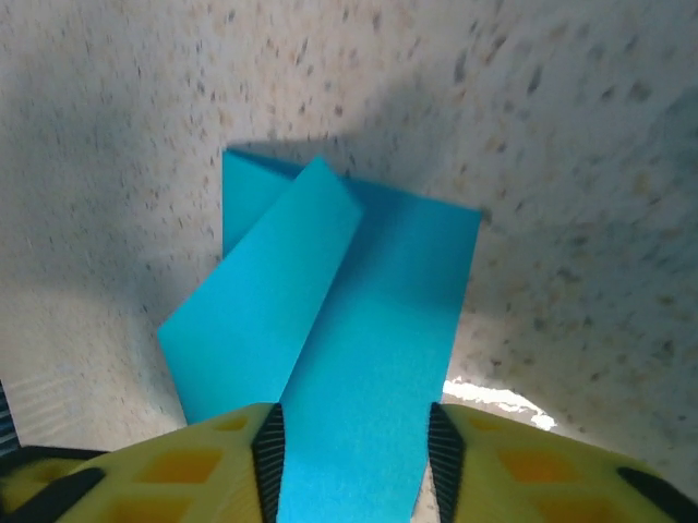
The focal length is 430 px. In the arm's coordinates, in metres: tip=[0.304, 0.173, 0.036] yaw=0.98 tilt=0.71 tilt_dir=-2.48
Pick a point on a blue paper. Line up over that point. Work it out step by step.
Blue paper: at (369, 373)
Where the gripper would land: (424, 373)
Gap right in the image ≈ -0.018 m
Gap up in the image ≈ -0.006 m
Image right, in the arm's axes = (cos(yaw), sin(yaw)) = (cos(0.98), sin(0.98)) = (0.557, 0.830)
Image up, in the arm's axes = (-sin(yaw), cos(yaw)) = (-0.830, 0.557)
Move = gap right · image right + gap up · image up = -0.018 · (0.557, 0.830) + (-0.006) · (-0.830, 0.557) = (-0.005, -0.018) m
Target = tip + move = (0.304, 0.173) + (-0.005, -0.018) = (0.299, 0.155) m
Length of the move = √((-0.005)² + (-0.018)²) = 0.019 m
Lined up already (within 0.02 m)? 0.019 < 0.02, so yes
